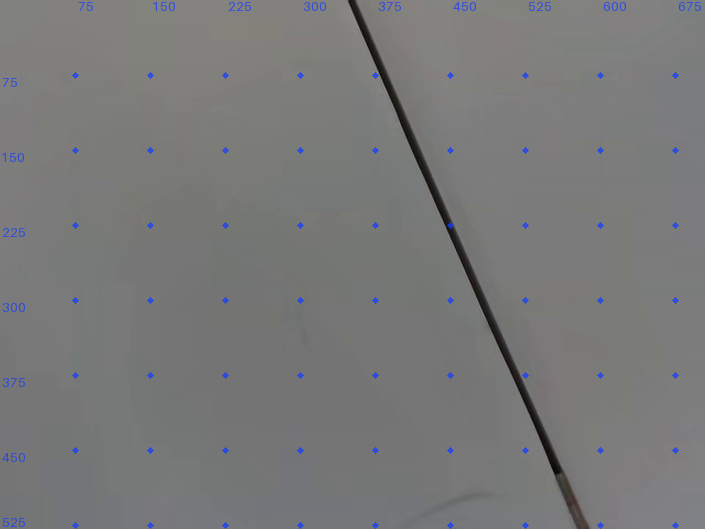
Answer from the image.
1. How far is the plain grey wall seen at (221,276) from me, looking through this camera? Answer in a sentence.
The depth is 29.5 cm.
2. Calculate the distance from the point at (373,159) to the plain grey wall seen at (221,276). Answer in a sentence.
It comes to 8.4 cm.
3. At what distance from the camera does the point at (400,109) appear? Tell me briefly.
Estimated at 28.7 cm.
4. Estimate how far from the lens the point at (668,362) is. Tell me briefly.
About 26.8 cm from the camera.
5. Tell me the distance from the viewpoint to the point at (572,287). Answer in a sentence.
The point at (572,287) sits about 27.5 cm away.
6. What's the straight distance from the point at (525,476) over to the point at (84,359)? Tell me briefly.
Best guess: 19.8 cm.
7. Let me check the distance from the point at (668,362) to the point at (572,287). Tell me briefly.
Just about 4.7 cm.
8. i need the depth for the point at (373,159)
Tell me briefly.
About 28.7 cm.
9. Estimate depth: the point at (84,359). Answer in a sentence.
The depth is 30.2 cm.
